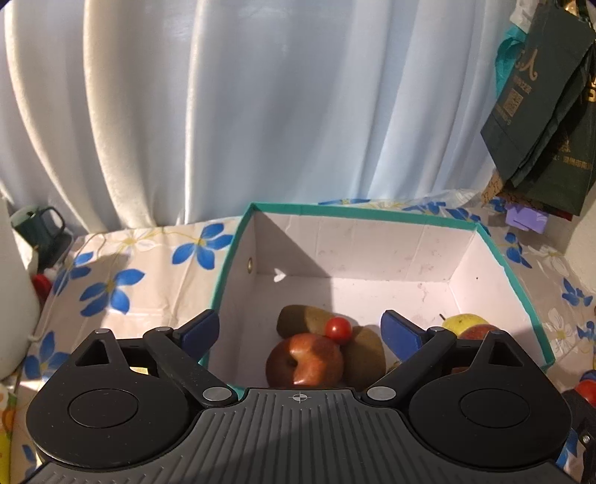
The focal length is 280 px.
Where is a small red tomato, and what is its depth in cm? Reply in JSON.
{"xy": [338, 330], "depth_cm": 24.5}
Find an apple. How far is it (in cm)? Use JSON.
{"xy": [304, 359], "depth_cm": 21.6}
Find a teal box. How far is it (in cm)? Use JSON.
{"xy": [440, 220], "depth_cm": 30.2}
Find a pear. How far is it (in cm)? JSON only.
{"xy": [464, 320], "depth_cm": 25.0}
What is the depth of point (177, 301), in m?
0.317
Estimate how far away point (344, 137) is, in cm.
44.4
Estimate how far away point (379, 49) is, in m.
0.341
